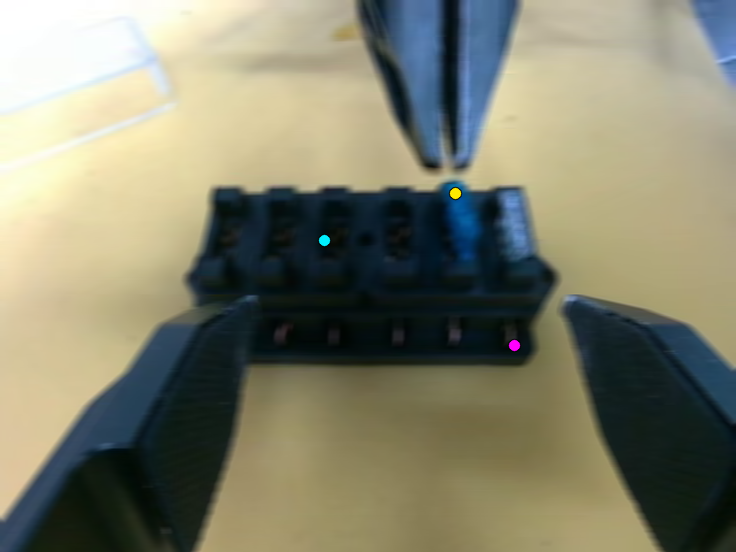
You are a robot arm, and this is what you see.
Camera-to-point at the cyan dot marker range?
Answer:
It's 12.2 cm away.
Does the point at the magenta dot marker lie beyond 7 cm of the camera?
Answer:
yes
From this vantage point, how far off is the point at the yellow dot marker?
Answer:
12.0 cm.
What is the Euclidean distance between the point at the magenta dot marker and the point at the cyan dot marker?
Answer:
I get 5.9 cm.
